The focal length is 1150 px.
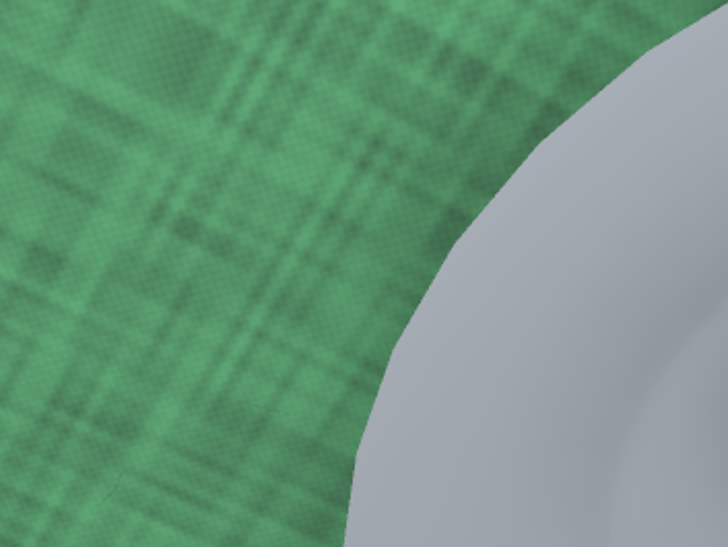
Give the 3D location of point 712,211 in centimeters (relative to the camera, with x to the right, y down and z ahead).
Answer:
(5.1, -0.9, 16.7)

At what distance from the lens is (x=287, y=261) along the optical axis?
18.1 cm

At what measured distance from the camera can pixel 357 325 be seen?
0.609ft

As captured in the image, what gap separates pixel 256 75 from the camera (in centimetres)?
16.8

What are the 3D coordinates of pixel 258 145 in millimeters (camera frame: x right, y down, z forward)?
(-16, -19, 173)

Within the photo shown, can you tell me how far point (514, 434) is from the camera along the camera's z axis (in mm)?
181

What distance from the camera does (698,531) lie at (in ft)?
0.650

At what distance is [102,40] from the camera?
16.6cm

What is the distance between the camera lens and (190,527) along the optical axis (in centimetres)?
20.1

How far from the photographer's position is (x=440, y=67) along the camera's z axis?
16.8cm

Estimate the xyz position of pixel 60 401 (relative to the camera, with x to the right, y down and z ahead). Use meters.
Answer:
(-0.050, 0.021, 0.191)

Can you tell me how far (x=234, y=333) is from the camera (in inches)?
7.32
